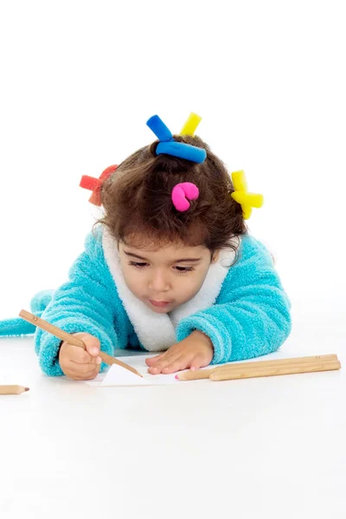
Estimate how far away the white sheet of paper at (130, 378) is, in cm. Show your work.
Opposite edges: (87, 382), (175, 378)
True span ≈ 9.0 cm
Span in the image = √((175 - 87)² + (382 - 378)²) = 88 px
Focal length ≈ 1460 px
Depth = focal length · true span / span in the image = 1460 · 9.0 / 88 = 149.3 cm
